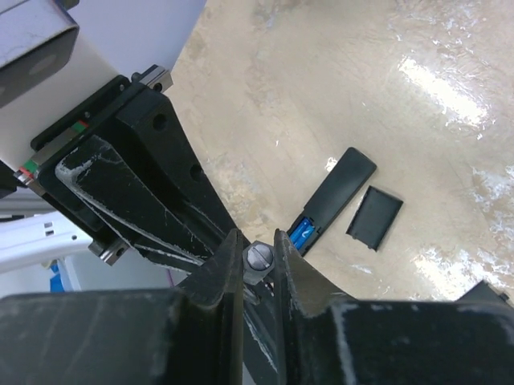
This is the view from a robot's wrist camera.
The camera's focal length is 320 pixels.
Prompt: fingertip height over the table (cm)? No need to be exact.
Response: The tips are 23 centimetres up.

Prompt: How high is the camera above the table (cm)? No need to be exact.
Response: The camera is at 35 centimetres.

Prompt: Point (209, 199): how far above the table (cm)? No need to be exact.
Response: It's 23 centimetres up.

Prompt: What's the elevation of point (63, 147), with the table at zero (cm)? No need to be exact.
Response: Its height is 30 centimetres.

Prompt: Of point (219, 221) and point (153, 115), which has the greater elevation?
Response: It's point (153, 115).

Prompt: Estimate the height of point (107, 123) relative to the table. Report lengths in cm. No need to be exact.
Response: It's 28 centimetres up.

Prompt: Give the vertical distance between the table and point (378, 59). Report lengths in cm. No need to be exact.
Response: Its height is 0 centimetres.

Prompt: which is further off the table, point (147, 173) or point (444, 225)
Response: Point (147, 173) is higher.

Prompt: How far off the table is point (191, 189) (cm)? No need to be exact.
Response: Its height is 24 centimetres.

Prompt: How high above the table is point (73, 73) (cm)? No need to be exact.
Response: Its height is 30 centimetres.

